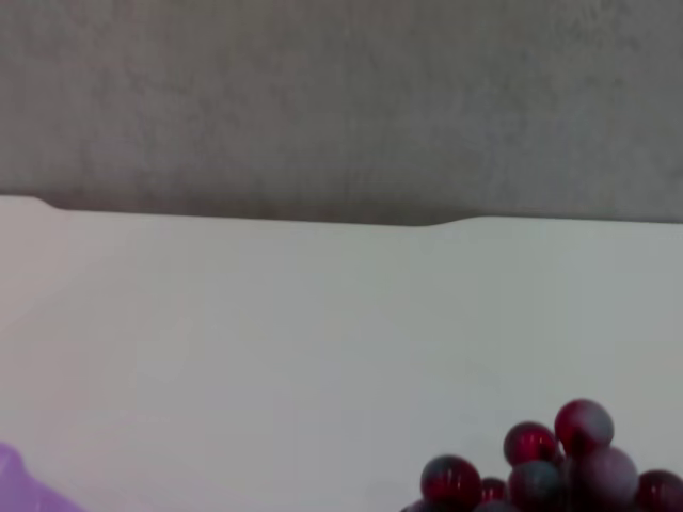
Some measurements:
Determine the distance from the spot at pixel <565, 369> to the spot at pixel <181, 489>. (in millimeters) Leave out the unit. 208
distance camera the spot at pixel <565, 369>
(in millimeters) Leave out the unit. 356
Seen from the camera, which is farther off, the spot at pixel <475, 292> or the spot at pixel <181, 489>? spot at pixel <475, 292>
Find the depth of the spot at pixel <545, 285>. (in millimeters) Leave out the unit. 429
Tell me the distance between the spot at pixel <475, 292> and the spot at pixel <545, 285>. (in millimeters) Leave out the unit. 47
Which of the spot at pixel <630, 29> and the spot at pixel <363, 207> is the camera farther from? spot at pixel <363, 207>
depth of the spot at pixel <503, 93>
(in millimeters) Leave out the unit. 467
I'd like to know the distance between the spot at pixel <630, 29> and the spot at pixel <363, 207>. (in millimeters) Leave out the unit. 232
